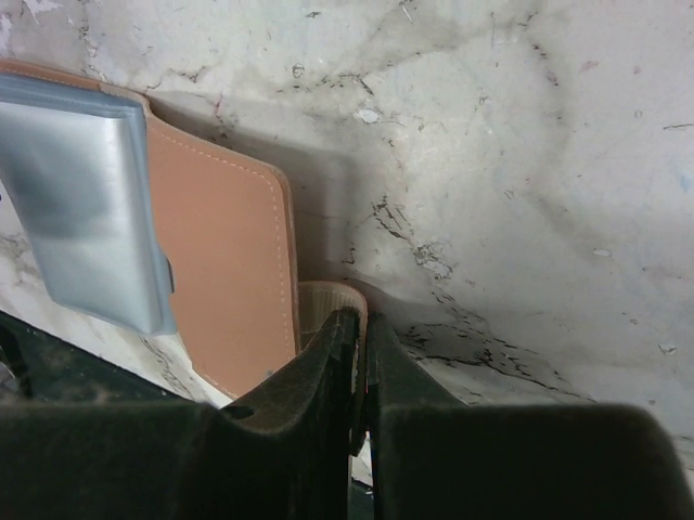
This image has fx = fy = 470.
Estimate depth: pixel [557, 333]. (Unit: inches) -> About 4.7 inches.
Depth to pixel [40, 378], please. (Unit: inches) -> About 13.4 inches.
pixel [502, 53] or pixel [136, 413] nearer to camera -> Pixel [136, 413].
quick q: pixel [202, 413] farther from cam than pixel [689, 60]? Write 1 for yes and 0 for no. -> 0
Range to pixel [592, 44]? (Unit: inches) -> About 3.5 inches.
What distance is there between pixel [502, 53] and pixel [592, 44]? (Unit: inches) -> About 0.7 inches.
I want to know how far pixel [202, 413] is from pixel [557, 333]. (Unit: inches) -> About 4.2 inches.
